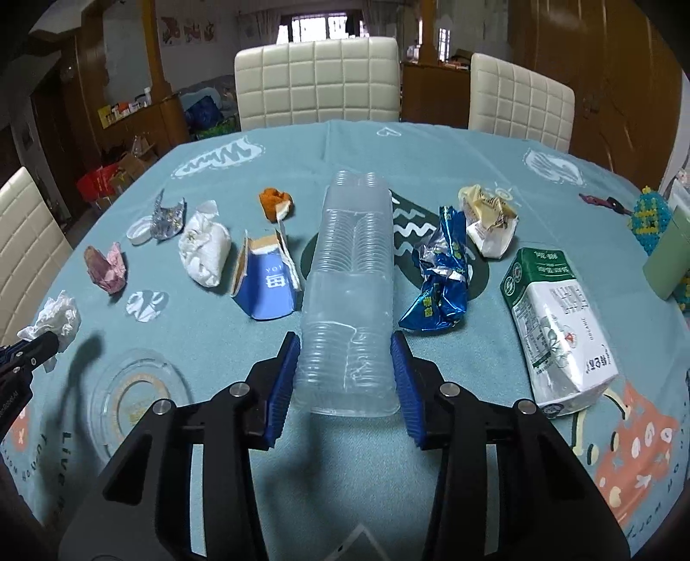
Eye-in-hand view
Prompt: Find a torn blue carton and give the pixel.
Response: column 268, row 285

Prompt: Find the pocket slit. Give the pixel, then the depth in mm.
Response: This image doesn't seem to have a pocket slit in it.

Prompt: What depth does the camera see the spot at column 303, row 128 at? Reply in plain English.
Response: The range from the camera to the spot at column 303, row 128 is 447 millimeters.

Prompt: Estimate how far from the lens the crumpled blue foil wrapper is. Reply in plain English.
Response: The camera is separated from the crumpled blue foil wrapper by 157 millimeters.

